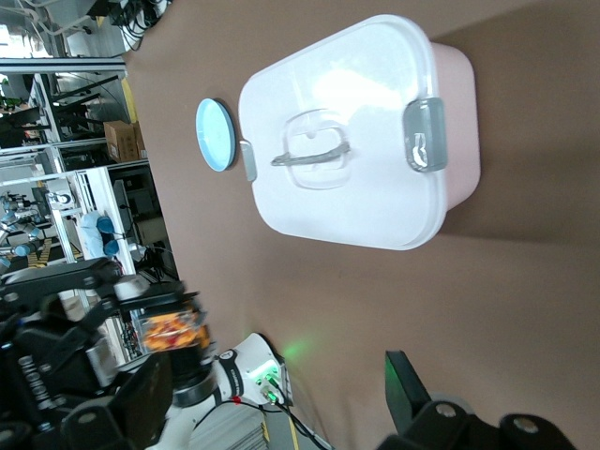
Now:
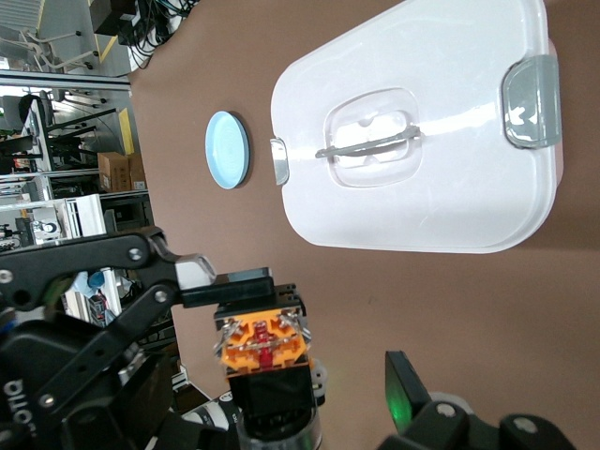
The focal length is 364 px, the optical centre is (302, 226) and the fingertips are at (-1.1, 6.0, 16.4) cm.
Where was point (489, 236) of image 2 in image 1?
[400, 237]
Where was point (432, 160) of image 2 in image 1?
[359, 173]
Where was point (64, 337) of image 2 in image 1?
[52, 330]
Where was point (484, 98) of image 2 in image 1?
[391, 128]
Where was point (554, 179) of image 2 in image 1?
[445, 194]
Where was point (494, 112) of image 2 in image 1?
[398, 140]
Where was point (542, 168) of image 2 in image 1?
[434, 186]
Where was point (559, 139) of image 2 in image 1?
[445, 163]
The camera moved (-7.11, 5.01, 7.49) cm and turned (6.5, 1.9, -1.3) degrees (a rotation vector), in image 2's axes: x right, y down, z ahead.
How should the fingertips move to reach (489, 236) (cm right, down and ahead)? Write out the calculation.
In image 1: (400, 237)
Lens distortion: small
Corrected for the turn = (400, 237) rotated by (-6.5, -1.9, 1.3) degrees = (387, 280)
Disparity in x = 387 − 489 = -102 px
Pixels from centre = 387 − 302 = 85 px
Depth = (focal length × move right − pixels from centre × move ahead) ÷ disparity = (364 × (-7.11) − 85 × 7.49) ÷ (-102) = (-2588.04 − 636.65) ÷ (-102) = -3224.69 ÷ (-102) = 31.6 cm
Right of the camera ≈ 16.4 cm
Down from the camera ≈ 0.9 cm
Offset = (right, down, depth) − fingertips = (16.4, 0.9, 31.6) − (-1.1, 6.0, 16.4) = (17.5, -5.1, 15.2) cm
Would the fingertips close on that exact spot? no
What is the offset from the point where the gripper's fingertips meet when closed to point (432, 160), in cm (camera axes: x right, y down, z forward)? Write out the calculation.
In image 1: (359, 173)
Lens distortion: small
Corrected for the turn = (359, 173) rotated by (-6.5, -1.9, 1.3) degrees = (347, 216)
Disparity in x = 347 − 432 = -85 px
Pixels from centre = 347 − 302 = 45 px
Depth = (focal length × move right − pixels from centre × move ahead) ÷ disparity = (364 × (-7.11) − 45 × 7.49) ÷ (-85) = (-2588.04 − 337.05) ÷ (-85) = -2925.09 ÷ (-85) = 34.4 cm
Right of the camera = (x − centre x) × depth ÷ focal length = (432 − 302) × 34.4 ÷ 364 = 12.3 cm
Down from the camera = (y − centre y) × depth ÷ focal length = (160 − 226) × 34.4 ÷ 364 = -6.2 cm
Offset = (right, down, depth) − fingertips = (12.3, -6.2, 34.4) − (-1.1, 6.0, 16.4) = (13.4, -12.2, 18.0) cm
Would the fingertips close on that exact spot? no
